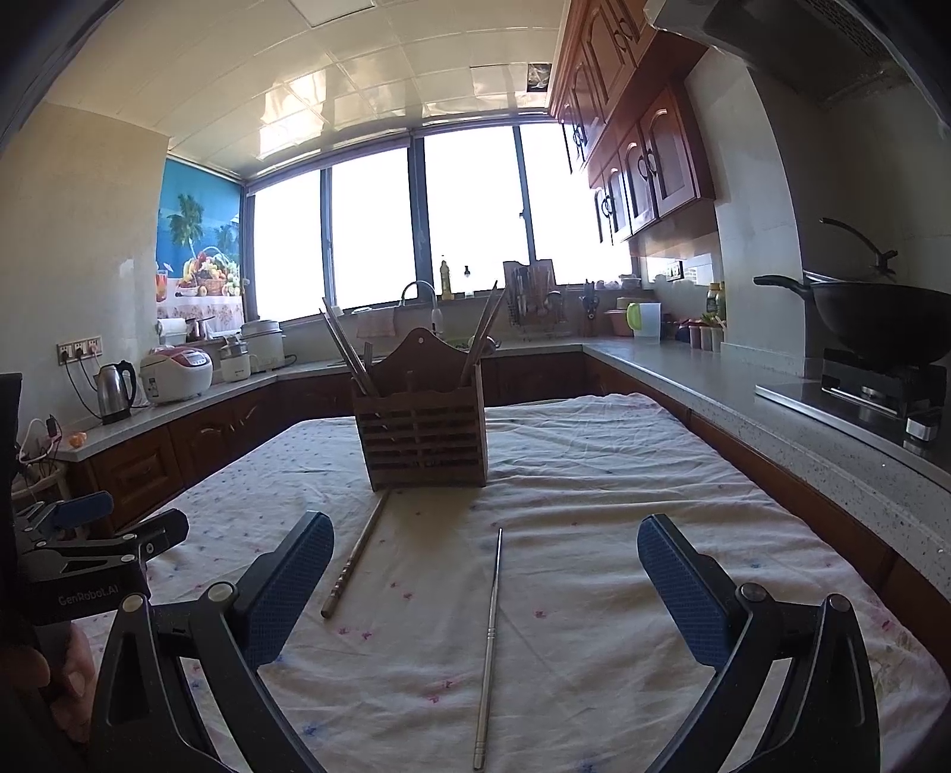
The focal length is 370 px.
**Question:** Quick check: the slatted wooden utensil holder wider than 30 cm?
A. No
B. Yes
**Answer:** A

